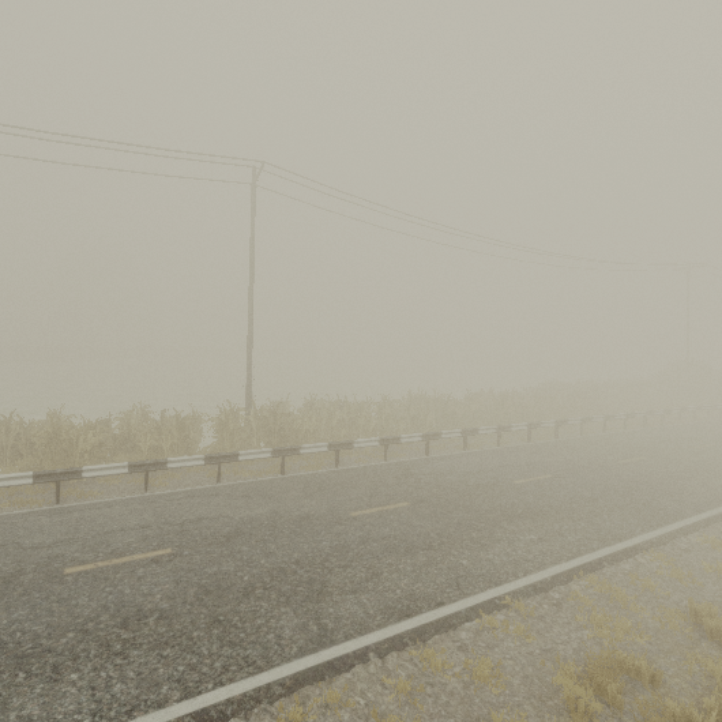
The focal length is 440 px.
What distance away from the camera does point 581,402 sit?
2639 cm

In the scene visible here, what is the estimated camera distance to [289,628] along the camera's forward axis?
666 centimetres

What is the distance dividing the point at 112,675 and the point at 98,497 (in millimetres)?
7034

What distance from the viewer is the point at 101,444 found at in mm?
13318

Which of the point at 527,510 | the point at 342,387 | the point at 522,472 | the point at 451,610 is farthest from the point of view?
the point at 342,387

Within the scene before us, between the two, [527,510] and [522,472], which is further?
[522,472]

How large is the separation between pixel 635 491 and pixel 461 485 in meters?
5.36

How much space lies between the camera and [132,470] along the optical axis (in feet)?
37.4

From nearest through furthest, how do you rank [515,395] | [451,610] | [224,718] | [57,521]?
[224,718]
[451,610]
[57,521]
[515,395]

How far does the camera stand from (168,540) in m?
8.86

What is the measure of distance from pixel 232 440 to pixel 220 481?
2.31 meters

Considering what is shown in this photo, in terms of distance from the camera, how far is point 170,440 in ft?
45.3

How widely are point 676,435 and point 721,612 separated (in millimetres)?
17424

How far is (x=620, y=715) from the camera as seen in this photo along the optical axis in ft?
19.2

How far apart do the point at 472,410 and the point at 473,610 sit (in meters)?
15.2

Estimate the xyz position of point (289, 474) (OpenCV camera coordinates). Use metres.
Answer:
(-2.29, 3.57, 13.76)

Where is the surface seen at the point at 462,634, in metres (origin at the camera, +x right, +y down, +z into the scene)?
(1.55, 4.25, 7.11)

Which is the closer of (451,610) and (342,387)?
(451,610)

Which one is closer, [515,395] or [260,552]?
[260,552]

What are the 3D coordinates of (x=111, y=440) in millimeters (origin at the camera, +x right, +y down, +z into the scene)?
(-8736, 2777, 14843)

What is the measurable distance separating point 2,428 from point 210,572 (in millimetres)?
10919

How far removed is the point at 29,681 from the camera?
209 inches
